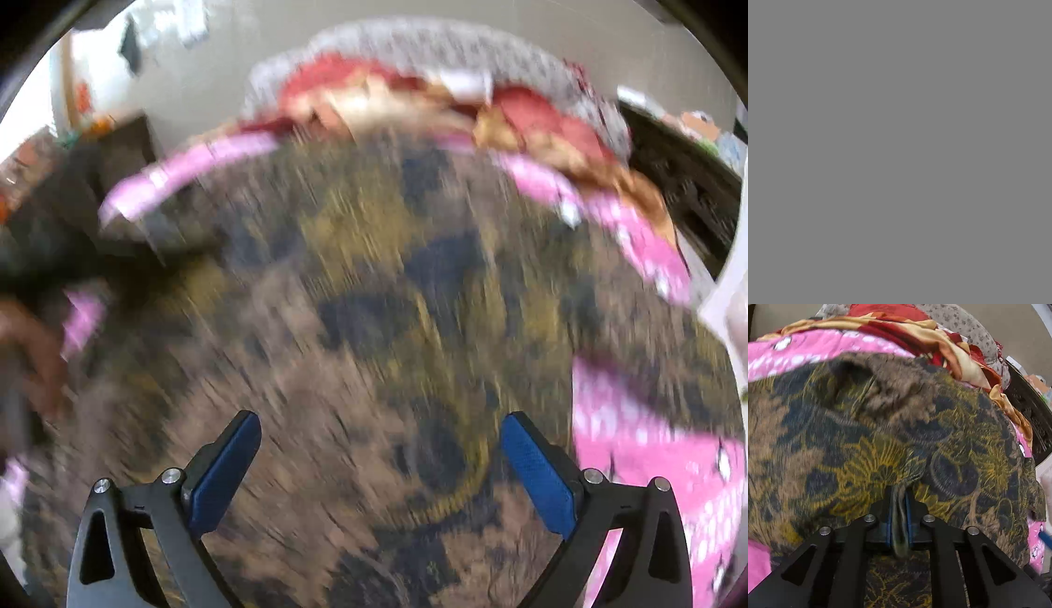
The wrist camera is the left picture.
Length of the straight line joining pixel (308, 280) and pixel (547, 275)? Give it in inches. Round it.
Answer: 7 in.
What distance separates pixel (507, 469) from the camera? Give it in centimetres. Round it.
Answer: 12 cm.
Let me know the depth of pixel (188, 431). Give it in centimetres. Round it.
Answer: 13 cm.
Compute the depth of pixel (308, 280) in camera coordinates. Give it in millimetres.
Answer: 188 mm.
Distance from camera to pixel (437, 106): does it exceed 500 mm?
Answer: No.
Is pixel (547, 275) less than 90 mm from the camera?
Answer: No.
